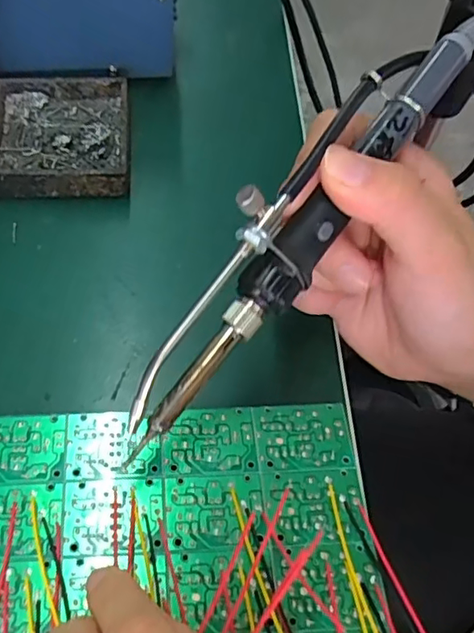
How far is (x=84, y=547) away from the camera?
0.178m

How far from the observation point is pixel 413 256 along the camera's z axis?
0.651 feet

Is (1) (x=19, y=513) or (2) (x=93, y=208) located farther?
(2) (x=93, y=208)

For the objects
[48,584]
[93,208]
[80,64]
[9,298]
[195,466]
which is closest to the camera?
[48,584]

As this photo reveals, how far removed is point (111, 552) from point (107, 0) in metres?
0.263

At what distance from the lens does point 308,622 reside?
175 mm

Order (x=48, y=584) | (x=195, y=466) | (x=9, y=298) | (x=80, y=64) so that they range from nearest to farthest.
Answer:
(x=48, y=584) < (x=195, y=466) < (x=9, y=298) < (x=80, y=64)

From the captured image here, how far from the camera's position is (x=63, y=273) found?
25.4cm

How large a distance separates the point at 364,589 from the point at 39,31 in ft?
0.985

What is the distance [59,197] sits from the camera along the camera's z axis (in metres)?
0.275

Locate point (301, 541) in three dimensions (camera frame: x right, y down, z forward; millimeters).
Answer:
(21, 76, 189)

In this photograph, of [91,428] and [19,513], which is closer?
[19,513]

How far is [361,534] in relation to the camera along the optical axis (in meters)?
0.193

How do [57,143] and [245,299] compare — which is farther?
[57,143]

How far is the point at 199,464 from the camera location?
199mm

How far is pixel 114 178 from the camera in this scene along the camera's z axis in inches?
10.63

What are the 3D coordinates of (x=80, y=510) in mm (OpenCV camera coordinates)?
(-55, 67, 184)

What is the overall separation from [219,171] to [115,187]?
79mm

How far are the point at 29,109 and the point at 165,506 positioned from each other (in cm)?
22.9

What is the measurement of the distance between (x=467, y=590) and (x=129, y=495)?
0.237 metres

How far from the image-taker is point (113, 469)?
0.193 meters

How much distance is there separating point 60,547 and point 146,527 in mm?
29

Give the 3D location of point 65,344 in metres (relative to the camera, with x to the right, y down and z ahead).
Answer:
(-0.075, 0.012, 0.234)
